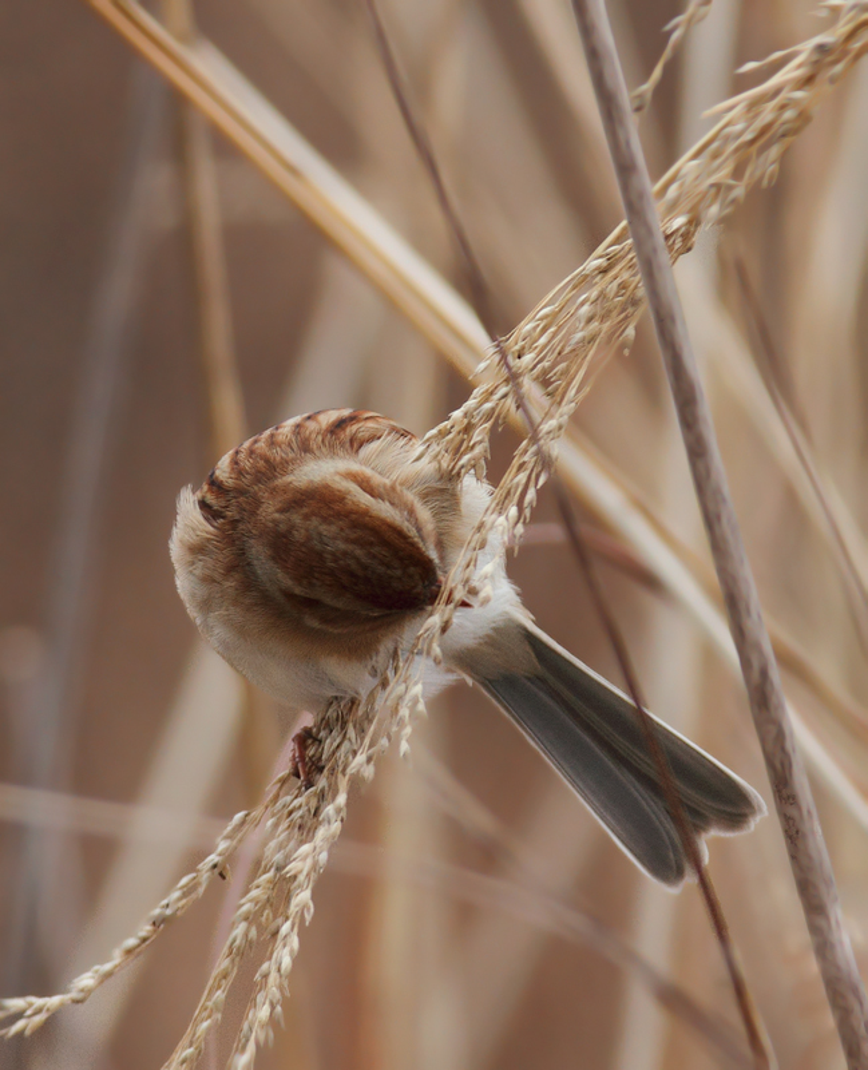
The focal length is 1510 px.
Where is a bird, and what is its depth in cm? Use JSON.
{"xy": [371, 586], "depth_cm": 23.9}
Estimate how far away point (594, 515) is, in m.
0.243
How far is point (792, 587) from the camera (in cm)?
30.9
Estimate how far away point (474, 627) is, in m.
0.276
